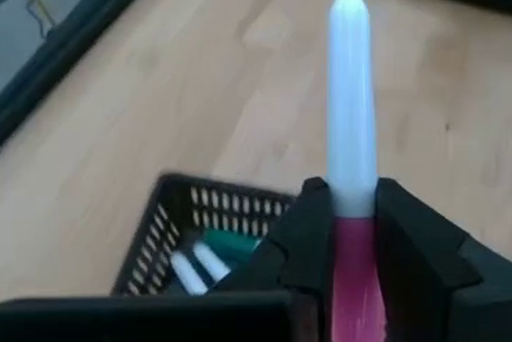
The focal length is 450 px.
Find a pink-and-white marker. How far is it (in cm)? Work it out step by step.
Pixel: (352, 176)
Opposite edges: (327, 179), (377, 178)
Size in pixels = √((377 - 327)² + (179 - 178)²) = 50 px
Actual size ≈ 1.1 cm
Depth = focal length · actual size / size in pixels = 450 · 1.1 / 50 = 9.9 cm
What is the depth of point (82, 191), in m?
0.34
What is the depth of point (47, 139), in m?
0.36
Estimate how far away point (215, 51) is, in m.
0.44
